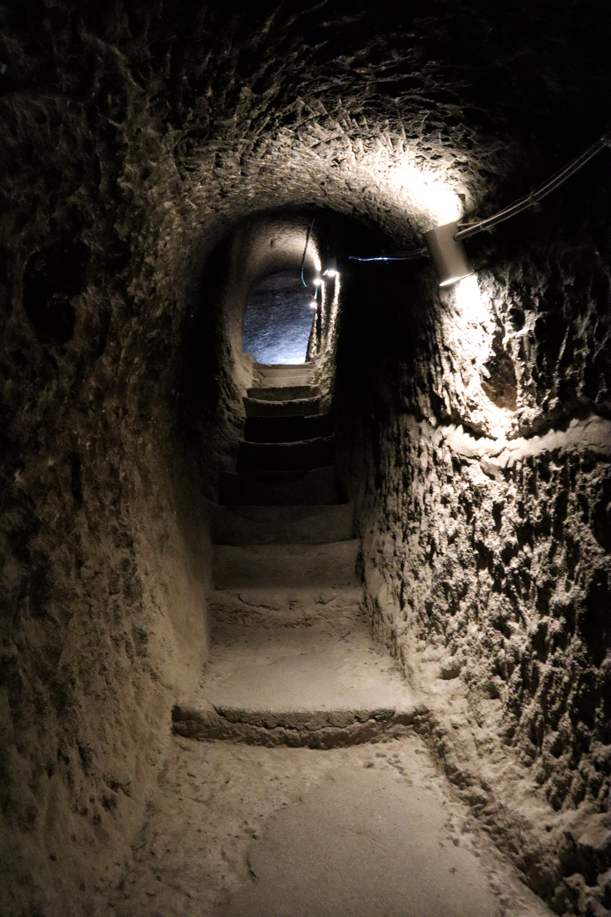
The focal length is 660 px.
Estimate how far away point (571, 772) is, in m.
1.539
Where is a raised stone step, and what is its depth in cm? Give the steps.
Position in the image: (297, 690)
Endpoints: (174, 709), (407, 687)
Span in the image = sqrt((407 - 174)**2 + (709 - 687)**2) = 234 px
True span ~ 85.0 cm
Depth = focal length * true span / span in the image = 660 * 85.0 / 234 = 239.7 cm
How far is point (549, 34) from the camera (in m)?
1.375
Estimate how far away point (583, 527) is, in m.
1.497
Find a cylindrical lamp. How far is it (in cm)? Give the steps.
Position in the image: (448, 254)
Endpoints: (438, 226), (455, 282)
Span in the image = sqrt((455 - 438)**2 + (282 - 226)**2) = 59 px
True span ~ 17.2 cm
Depth = focal length * true span / span in the image = 660 * 17.2 / 59 = 192.4 cm
